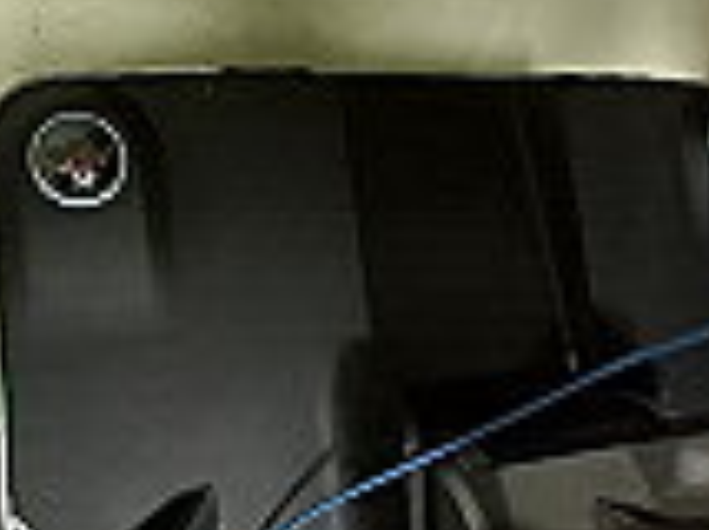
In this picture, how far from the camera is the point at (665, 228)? The distance between the lens and the point at (665, 228) is 53.2 centimeters.
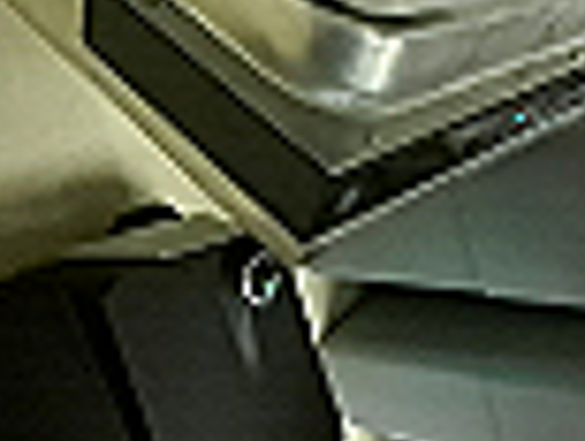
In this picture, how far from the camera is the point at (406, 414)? The distance between the lens and the point at (406, 414) is 114.0 centimeters.
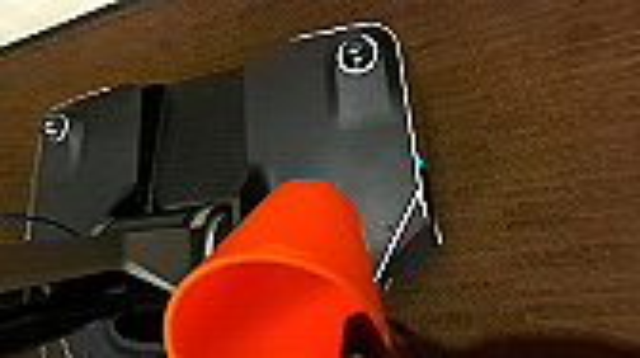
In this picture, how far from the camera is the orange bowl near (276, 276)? The distance between the lens and the orange bowl near (276, 276) is 16.2 centimeters.
